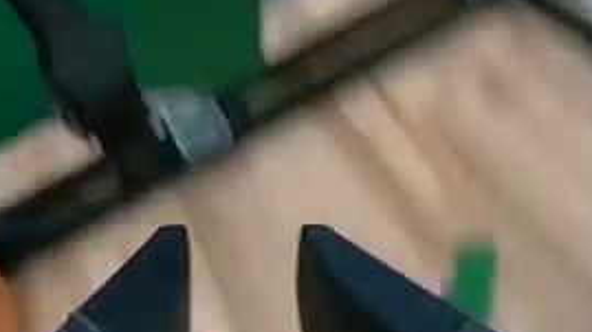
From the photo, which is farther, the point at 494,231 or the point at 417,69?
the point at 417,69

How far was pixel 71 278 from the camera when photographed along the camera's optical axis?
0.613 m

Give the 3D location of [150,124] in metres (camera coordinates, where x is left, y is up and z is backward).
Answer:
(0.131, 0.038, -0.632)

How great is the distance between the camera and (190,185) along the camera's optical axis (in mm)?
645

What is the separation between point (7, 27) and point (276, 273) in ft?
3.753

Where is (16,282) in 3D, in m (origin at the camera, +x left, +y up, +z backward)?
(0.255, -0.107, -0.627)

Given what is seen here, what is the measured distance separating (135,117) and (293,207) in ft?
0.506

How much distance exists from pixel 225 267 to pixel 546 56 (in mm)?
316

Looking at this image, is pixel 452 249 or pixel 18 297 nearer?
pixel 452 249

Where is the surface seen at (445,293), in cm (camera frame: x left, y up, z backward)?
(-9.7, -8.4, -50.0)

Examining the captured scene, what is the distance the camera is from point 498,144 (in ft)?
1.888

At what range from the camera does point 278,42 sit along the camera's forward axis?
0.740 meters

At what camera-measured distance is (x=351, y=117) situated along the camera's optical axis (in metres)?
0.641

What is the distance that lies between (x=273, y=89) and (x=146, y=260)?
59.3cm

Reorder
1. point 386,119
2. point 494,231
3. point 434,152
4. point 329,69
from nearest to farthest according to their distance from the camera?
point 494,231, point 434,152, point 386,119, point 329,69

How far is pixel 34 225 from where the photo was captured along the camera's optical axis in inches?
24.68

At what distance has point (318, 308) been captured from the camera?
3.78 inches

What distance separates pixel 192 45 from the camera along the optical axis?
13.0cm

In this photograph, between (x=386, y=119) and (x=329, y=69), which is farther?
(x=329, y=69)

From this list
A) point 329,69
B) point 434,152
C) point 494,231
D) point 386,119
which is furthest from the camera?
point 329,69

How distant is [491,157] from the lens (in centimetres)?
56.9

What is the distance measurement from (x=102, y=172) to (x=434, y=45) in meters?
0.332

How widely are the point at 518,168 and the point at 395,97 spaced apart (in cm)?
13.0
